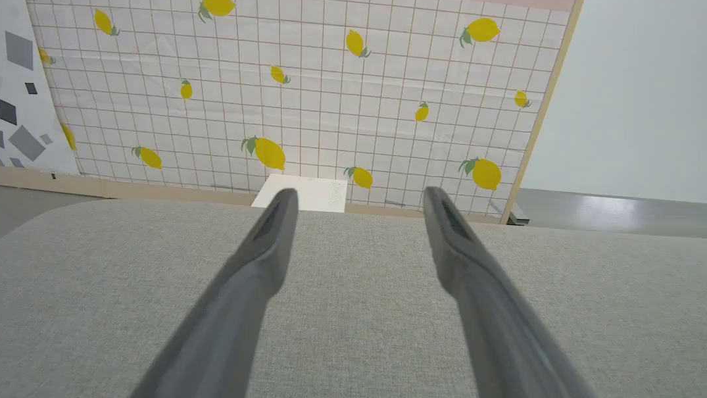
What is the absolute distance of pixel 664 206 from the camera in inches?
44.54

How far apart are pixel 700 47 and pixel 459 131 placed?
759 millimetres

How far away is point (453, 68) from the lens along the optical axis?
72.2 centimetres

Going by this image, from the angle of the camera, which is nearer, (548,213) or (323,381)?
(323,381)

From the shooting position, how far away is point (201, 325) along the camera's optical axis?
0.207ft

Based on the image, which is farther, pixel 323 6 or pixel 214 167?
pixel 214 167

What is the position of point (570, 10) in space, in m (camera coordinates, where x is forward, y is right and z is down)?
(0.655, 0.468, -0.405)

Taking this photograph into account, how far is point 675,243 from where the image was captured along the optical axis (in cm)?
39.4

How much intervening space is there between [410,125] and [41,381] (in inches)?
29.61

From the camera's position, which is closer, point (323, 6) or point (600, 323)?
point (600, 323)

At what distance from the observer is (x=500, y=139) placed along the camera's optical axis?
806 mm

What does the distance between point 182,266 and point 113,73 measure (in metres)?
0.733

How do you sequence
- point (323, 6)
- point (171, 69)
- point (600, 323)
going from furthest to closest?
point (171, 69), point (323, 6), point (600, 323)

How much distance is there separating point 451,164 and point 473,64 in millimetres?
253

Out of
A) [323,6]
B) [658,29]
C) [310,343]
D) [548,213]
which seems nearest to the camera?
[310,343]

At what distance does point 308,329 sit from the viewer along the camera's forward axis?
0.235 metres

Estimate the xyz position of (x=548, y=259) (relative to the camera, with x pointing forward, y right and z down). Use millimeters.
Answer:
(331, 198, 61)

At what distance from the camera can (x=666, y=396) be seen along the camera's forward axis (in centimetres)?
21.1

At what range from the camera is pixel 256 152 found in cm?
84.6

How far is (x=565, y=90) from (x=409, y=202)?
1.865 feet

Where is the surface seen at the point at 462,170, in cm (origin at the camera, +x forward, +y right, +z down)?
(85.5, 28.9, -7.9)

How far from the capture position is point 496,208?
3.008ft

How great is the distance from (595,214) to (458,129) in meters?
0.640
